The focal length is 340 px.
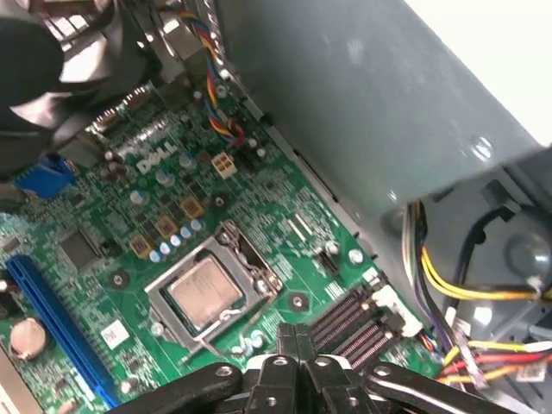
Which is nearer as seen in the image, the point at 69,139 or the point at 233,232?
the point at 69,139

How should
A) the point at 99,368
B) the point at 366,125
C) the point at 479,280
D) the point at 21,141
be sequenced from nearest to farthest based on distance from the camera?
the point at 366,125, the point at 21,141, the point at 99,368, the point at 479,280

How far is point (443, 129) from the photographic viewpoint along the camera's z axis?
0.085m

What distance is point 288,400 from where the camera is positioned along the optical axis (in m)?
0.085

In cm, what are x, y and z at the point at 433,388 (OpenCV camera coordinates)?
(4.2, 4.7, 8.9)

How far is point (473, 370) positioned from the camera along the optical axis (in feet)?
0.513

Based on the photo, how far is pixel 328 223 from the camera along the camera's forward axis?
20.5 cm

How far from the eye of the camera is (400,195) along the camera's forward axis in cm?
13.1

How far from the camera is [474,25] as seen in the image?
0.222 feet

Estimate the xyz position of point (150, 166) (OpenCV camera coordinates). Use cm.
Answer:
(-7.7, -2.7, 20.8)

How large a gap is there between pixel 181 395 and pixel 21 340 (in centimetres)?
15.8

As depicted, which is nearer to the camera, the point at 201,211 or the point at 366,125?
the point at 366,125

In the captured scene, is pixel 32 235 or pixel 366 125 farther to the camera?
pixel 32 235

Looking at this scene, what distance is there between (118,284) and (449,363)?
0.608 feet

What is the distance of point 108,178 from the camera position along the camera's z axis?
0.201m

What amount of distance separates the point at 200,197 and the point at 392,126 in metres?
0.131

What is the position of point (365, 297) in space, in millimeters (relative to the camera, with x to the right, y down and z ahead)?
(50, 48, 190)

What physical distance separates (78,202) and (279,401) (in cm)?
17.8

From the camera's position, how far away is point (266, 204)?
206mm

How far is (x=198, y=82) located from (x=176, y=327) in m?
0.148

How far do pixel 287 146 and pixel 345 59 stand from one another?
0.119m

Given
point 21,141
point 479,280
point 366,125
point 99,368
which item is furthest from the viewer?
point 479,280

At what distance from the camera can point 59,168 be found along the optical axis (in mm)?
200
